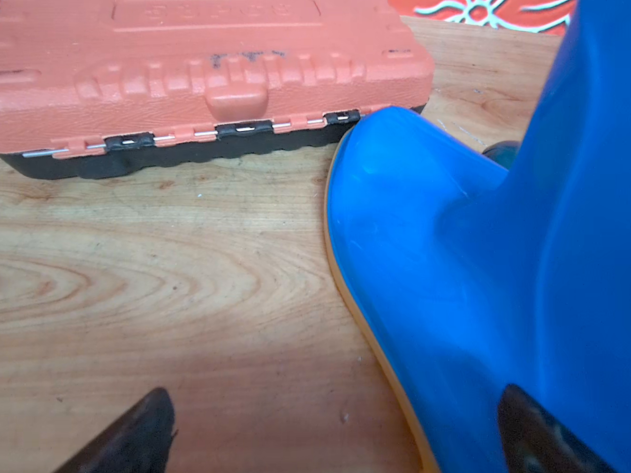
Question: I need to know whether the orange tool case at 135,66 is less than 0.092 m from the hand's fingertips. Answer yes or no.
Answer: no

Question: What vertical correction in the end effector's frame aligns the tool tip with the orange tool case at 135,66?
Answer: up by 0.080 m

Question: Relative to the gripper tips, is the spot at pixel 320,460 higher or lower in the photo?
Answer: lower

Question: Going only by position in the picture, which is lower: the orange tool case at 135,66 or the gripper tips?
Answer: the gripper tips

